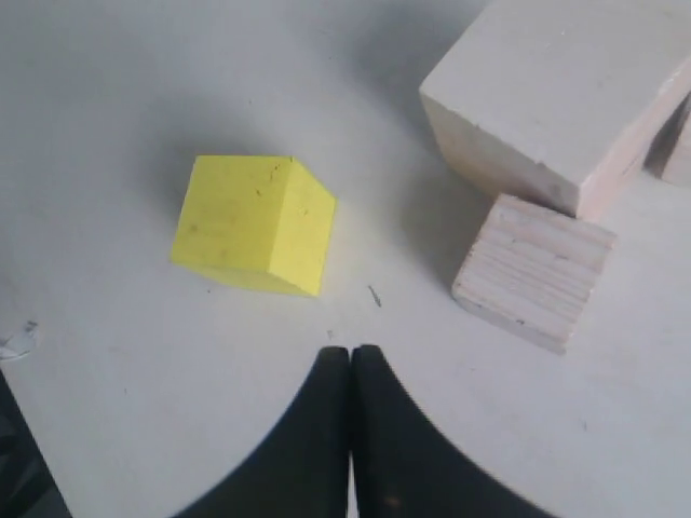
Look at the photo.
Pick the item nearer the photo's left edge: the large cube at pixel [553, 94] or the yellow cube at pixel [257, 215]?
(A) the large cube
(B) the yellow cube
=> B
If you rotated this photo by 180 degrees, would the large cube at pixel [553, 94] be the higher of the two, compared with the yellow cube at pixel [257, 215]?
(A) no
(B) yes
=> A
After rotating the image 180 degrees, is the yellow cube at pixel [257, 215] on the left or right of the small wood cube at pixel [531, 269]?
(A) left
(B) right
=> B
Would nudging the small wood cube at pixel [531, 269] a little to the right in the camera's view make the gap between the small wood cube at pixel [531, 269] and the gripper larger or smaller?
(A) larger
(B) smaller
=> A
